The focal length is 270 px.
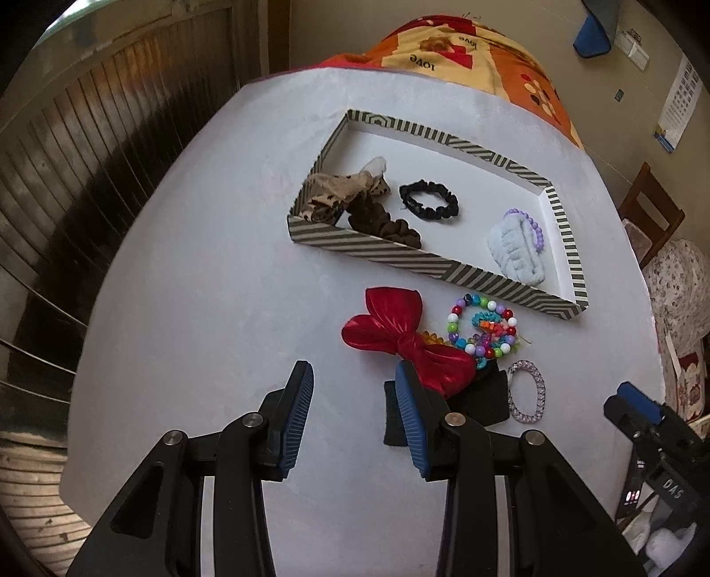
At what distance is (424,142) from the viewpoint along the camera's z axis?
33.6 centimetres

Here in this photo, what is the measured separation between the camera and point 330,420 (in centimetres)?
18.8

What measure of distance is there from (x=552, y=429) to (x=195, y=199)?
17.93 inches

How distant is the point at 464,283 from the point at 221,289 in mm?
221

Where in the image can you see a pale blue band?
(514, 248)

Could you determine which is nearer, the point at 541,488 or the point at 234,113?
the point at 541,488

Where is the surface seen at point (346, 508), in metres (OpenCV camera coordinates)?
(-0.006, 0.157, 0.159)

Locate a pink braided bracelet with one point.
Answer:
(525, 363)

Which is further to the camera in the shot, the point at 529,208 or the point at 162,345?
the point at 529,208

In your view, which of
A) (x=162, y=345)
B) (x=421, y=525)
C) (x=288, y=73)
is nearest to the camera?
(x=421, y=525)

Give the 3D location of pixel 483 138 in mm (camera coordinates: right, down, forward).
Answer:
(212, -262, 357)

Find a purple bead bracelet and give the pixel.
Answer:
(534, 224)

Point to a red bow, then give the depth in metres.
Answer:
(394, 337), 0.189 metres

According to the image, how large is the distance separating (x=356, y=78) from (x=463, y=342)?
0.441 metres

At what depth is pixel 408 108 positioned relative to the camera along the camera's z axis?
35.5cm

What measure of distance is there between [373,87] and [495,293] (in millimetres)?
379

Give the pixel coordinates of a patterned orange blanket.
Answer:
[466, 48]

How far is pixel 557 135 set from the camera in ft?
1.222

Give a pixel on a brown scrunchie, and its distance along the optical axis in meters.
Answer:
(386,224), 0.239 meters

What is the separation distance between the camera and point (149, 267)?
21.8 cm

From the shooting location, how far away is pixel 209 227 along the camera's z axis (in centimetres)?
24.5

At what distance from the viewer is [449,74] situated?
1.201ft

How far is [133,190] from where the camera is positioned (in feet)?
1.011
